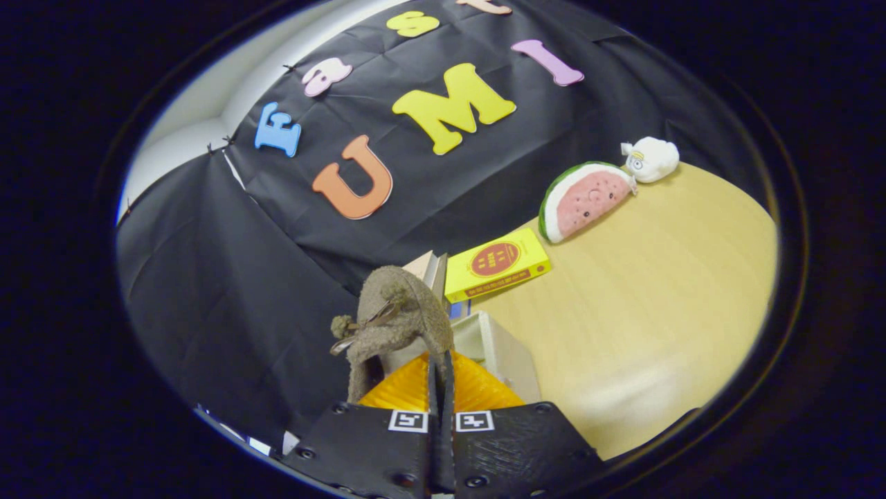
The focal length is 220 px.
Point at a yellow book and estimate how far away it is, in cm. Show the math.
Location: (496, 267)
Edges: (445, 283), (543, 247)
Size in pixels = sqrt((543 - 445)^2 + (283 - 247)^2) = 104 px
Real size: about 27.3 cm
Depth = focal length * real size / size in pixels = 220 * 27.3 / 104 = 57.8 cm
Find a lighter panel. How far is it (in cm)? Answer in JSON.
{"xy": [428, 267], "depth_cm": 67.0}
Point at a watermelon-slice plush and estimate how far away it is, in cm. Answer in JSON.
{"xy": [583, 200], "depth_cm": 46.6}
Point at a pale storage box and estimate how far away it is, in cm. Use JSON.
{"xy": [498, 344], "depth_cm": 25.7}
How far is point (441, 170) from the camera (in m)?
0.76
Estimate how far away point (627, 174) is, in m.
0.42
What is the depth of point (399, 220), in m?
0.88
